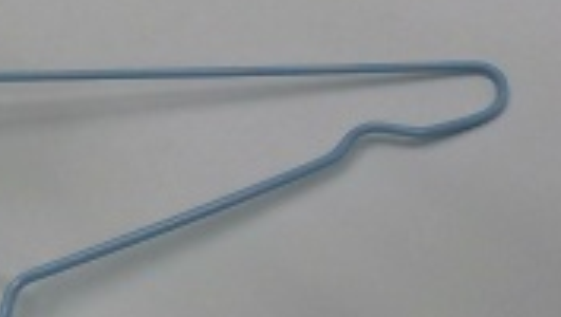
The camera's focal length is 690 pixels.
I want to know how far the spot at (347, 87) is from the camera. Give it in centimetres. 29.9 cm
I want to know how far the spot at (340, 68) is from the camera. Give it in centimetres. 30.6 cm
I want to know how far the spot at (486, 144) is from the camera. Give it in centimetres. 27.4 cm
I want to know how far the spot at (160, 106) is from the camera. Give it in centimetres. 29.5 cm
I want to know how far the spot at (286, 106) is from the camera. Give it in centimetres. 29.2 cm
